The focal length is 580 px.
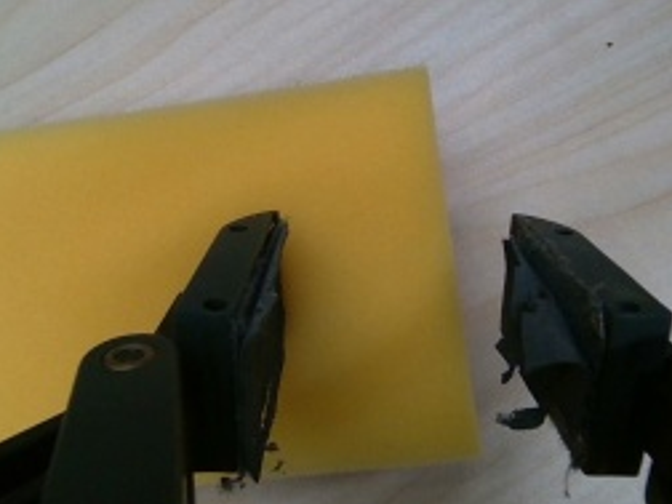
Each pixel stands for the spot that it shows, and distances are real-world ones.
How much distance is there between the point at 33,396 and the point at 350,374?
5.6 centimetres

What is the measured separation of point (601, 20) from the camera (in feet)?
0.439

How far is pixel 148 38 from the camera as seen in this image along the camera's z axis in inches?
5.73

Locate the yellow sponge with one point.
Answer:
(156,300)

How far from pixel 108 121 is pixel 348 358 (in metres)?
0.063

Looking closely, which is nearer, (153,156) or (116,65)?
(153,156)

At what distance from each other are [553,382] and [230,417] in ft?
0.146

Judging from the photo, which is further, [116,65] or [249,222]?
[116,65]

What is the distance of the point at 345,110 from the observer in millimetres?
104

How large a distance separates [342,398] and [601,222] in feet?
0.237

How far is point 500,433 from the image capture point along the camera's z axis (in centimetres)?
12.4

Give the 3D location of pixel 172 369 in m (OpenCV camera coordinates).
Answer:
(-0.018, 0.013, 0.065)

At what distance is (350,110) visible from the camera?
0.104 meters

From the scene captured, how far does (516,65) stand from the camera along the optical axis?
135 mm

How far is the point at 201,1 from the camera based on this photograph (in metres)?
0.146

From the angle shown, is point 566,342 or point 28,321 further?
point 28,321

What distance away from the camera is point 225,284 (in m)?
0.074

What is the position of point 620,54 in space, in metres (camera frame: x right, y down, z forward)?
(0.067, -0.046, 0.132)
